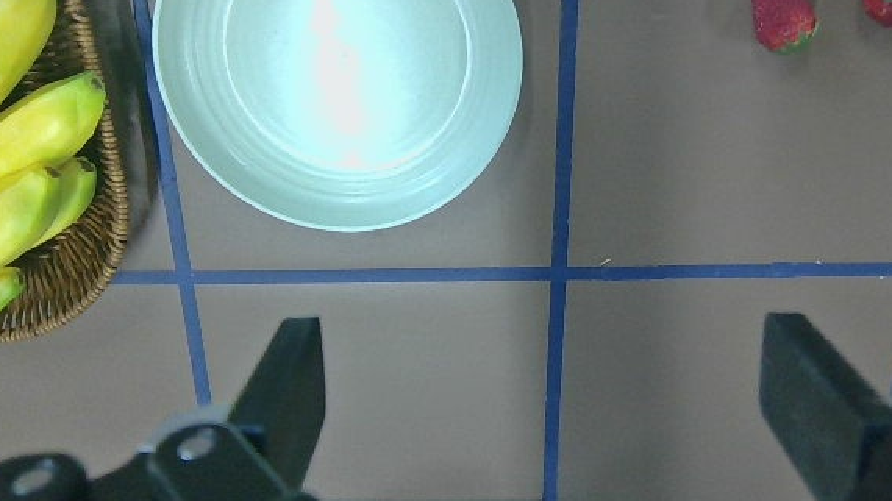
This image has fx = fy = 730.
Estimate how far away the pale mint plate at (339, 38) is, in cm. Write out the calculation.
Actual size ≈ 19.6 cm
Opposite edges: (153, 49), (520, 49)
Size in pixels = 520 - 153 = 367 px
Distance = focal length * actual size / size in pixels = 730 * 19.6 / 367 = 39.0 cm
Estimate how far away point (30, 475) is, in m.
0.09
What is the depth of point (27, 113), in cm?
35.9
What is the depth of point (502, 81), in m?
0.41
